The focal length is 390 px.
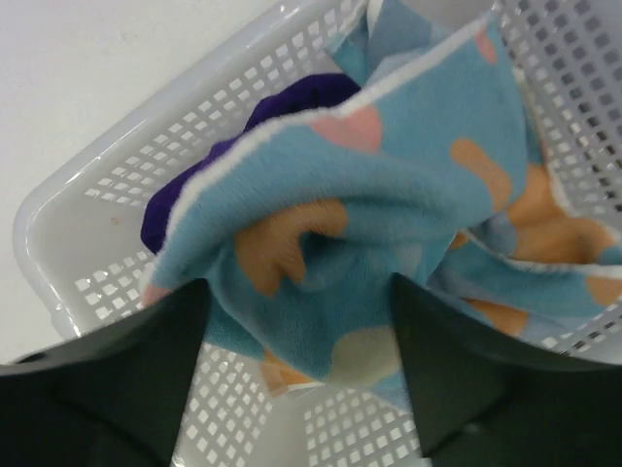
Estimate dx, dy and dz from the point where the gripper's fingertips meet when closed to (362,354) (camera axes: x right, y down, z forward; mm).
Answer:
(25, 27, 0)

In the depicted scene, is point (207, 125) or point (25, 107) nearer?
point (207, 125)

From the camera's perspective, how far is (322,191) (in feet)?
0.38

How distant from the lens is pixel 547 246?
0.24 meters

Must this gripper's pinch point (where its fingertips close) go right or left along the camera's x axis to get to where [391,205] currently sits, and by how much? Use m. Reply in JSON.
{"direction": "right", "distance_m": 0.032}

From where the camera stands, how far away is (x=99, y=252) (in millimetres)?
239

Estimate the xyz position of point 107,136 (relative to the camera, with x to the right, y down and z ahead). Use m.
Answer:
(-0.108, -0.052, 0.200)

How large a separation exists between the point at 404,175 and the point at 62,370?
0.10 m

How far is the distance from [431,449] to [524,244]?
0.19 metres

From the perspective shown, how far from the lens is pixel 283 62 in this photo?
0.22 m

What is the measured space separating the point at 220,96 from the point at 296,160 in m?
0.12

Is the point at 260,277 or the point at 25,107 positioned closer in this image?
the point at 260,277

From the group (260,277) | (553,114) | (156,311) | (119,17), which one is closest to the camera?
(156,311)

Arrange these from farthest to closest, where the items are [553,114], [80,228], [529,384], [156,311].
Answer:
[553,114] > [80,228] > [156,311] > [529,384]

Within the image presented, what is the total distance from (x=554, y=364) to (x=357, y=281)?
8.0 cm

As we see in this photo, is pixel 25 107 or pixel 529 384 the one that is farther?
pixel 25 107

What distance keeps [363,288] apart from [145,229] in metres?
0.18

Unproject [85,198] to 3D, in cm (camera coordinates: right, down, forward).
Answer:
(-12.9, -2.1, 21.6)

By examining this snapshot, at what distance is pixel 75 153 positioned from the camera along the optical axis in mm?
305

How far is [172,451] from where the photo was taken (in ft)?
0.36

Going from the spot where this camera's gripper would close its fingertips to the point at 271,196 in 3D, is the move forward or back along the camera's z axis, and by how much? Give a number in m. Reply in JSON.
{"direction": "back", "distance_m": 0.037}

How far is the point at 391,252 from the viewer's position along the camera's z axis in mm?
140

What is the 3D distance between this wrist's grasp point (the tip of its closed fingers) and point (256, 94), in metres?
0.13

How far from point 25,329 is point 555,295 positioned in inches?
15.85

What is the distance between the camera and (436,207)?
13.3 centimetres

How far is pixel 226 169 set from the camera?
0.365 feet

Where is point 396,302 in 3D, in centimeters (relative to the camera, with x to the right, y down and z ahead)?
(3.0, 2.4, 13.9)
